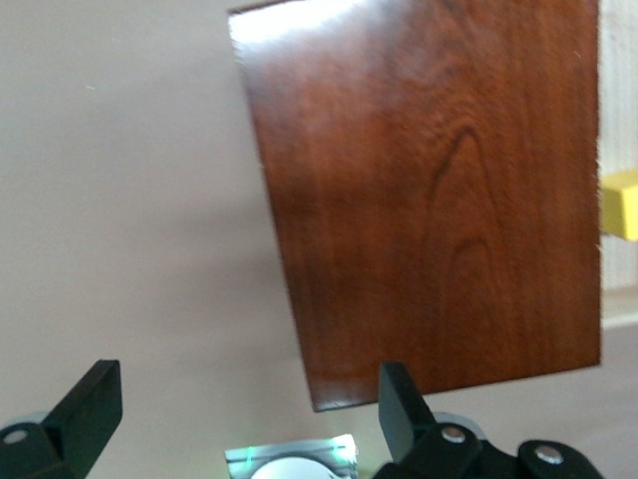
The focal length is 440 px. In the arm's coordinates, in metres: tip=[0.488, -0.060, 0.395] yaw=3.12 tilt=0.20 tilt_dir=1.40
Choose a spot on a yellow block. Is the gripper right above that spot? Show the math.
Yellow block: at (619, 209)
Where the gripper would land: (272, 221)
Error right in the picture ≈ 0.315 m
Error up in the picture ≈ -0.013 m, after correcting for the viewing angle (in raw pixels, the point is above the landing spot)
Picture right, in the arm's axes = (cos(yaw), sin(yaw)) = (cos(3.12), sin(3.12)) = (-1.000, 0.022)
Picture up, in the arm's axes = (-sin(yaw), cos(yaw)) = (-0.022, -1.000)
Move = error right × picture right + error up × picture up = 0.315 × (-1.000, 0.022) + (-0.013) × (-0.022, -1.000) = (-0.315, 0.020) m
Goal = tip + move = (0.488, -0.060) + (-0.315, 0.020) = (0.173, -0.040) m
Distance to move = √((-0.315)² + 0.020²) = 0.316 m
Lined up (within 0.02 m)? 0.316 ≥ 0.02, so no
